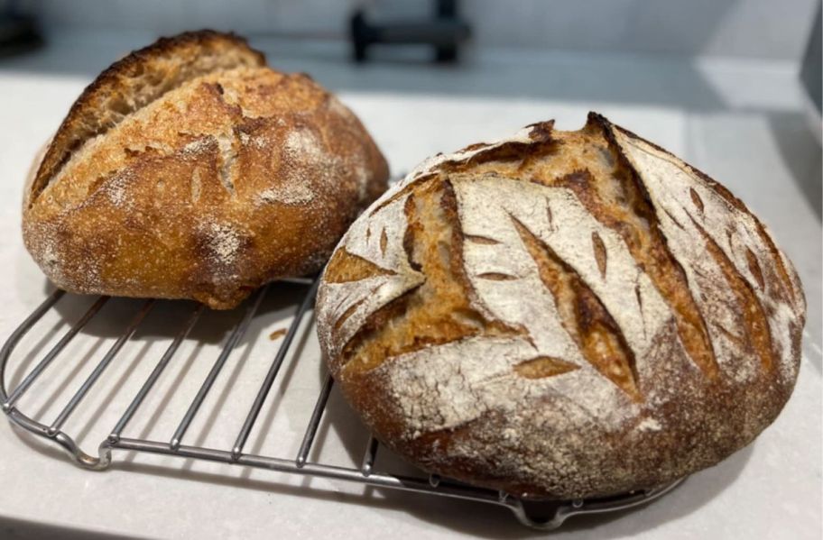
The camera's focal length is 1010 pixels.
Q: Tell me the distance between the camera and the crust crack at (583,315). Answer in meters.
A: Roughly 0.398 metres.
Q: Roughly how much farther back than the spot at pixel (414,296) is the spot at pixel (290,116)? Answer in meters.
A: I'd say 0.114 metres.
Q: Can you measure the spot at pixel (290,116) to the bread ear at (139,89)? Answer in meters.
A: roughly 0.080 metres
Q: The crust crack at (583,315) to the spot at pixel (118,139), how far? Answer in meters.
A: I'd say 0.250 metres.
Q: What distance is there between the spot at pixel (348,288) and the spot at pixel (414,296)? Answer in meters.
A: Best guess: 0.035 metres.
